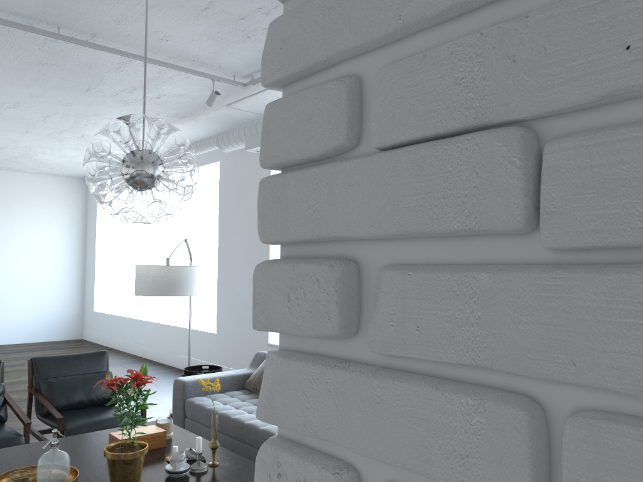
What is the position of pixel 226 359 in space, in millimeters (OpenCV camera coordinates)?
(-1211, 1507, 7089)

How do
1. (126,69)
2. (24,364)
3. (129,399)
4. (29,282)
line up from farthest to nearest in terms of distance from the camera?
1. (29,282)
2. (24,364)
3. (126,69)
4. (129,399)

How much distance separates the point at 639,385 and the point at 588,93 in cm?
15

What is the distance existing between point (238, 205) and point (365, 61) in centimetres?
668

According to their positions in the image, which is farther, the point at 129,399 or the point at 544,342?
the point at 129,399

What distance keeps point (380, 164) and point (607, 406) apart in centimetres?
20

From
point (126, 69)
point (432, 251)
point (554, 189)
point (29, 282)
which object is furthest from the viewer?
point (29, 282)

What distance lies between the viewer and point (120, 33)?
4223 millimetres

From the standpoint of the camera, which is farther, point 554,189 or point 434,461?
point 434,461

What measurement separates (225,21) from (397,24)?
3943mm

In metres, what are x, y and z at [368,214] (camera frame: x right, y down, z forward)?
(0.03, -0.02, 0.40)

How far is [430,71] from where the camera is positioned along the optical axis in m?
0.37

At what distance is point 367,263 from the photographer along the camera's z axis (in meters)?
0.42

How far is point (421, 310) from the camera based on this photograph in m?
0.37

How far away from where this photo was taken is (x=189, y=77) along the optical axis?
204 inches

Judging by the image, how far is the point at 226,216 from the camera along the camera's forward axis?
23.7 feet

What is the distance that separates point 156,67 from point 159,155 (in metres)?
2.68

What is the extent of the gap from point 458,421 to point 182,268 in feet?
11.5

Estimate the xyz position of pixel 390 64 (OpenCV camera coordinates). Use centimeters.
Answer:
(5, -13, 40)

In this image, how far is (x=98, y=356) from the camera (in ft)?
16.3

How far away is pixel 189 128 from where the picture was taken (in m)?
7.09

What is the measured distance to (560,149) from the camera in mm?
300

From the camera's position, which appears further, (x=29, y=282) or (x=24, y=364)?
(x=29, y=282)
